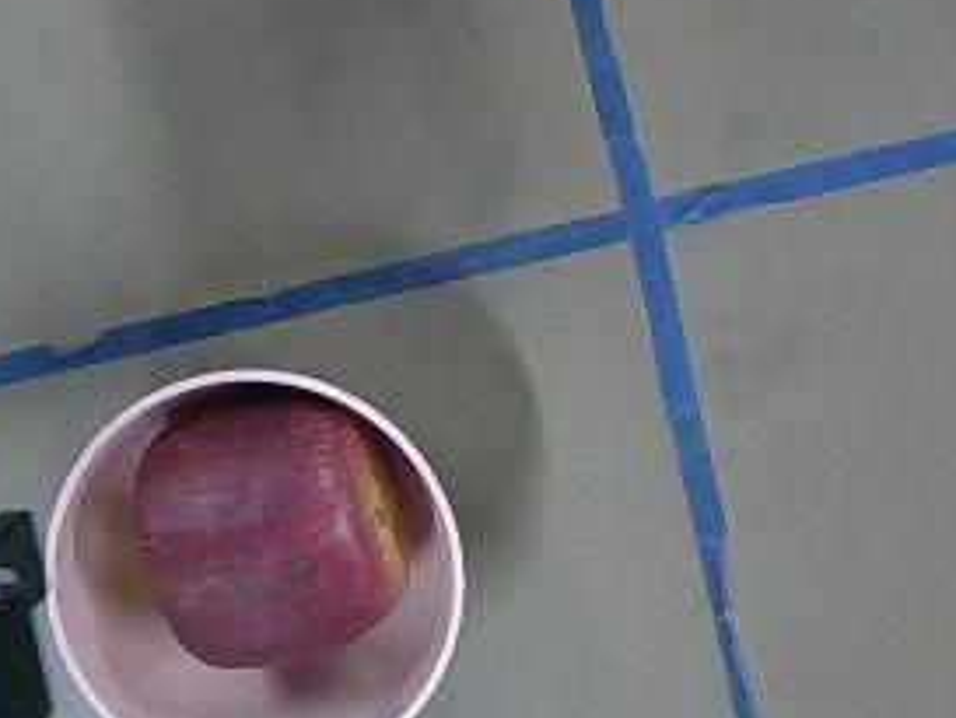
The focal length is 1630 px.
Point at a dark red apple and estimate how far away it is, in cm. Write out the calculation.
Location: (267, 492)
Edge pixels: (229, 396), (311, 657)
Span in the image = sqrt((311 - 229)^2 + (657 - 396)^2) = 274 px
Actual span: about 7.5 cm
Depth = focal length * actual span / span in the image = 1630 * 7.5 / 274 = 44.6 cm
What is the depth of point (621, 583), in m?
0.508
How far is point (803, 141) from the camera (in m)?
0.494
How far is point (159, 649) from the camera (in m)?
0.489
